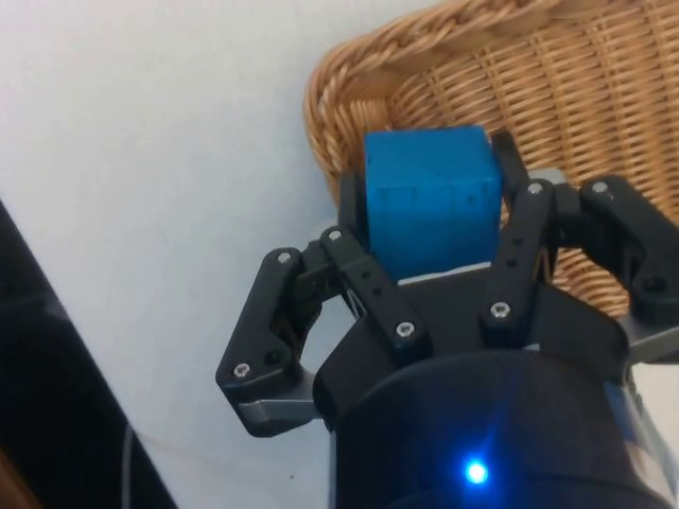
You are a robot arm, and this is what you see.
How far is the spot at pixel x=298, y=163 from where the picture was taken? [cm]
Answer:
That's 37 cm.
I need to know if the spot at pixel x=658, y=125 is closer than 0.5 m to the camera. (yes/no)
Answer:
yes
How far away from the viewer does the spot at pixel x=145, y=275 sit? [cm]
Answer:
Looks like 44 cm.
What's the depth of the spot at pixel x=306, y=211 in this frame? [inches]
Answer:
15 in from the camera.
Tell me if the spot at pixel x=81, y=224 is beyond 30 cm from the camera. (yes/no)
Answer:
yes
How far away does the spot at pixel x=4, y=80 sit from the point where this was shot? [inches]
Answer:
It's roughly 15 in from the lens.
